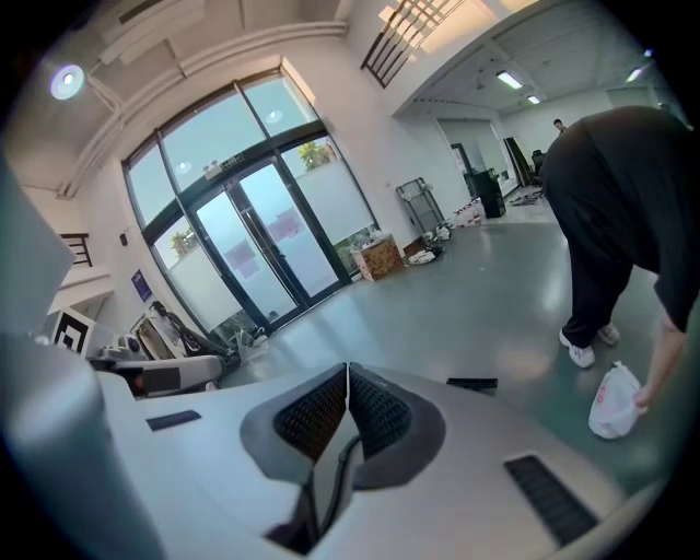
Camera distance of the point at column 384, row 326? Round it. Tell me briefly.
That's 1.4m.
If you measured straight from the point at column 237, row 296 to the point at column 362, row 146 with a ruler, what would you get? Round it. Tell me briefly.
It comes to 3.0m.
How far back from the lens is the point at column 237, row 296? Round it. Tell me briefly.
Its depth is about 2.2m.
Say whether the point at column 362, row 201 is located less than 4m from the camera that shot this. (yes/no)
Yes
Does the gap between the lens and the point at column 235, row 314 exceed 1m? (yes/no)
Yes
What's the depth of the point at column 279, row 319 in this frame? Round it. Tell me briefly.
Somewhere near 2.5m.
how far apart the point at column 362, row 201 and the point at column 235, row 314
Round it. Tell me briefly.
Roughly 2.8m.
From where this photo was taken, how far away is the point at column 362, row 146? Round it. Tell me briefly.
2.2m.
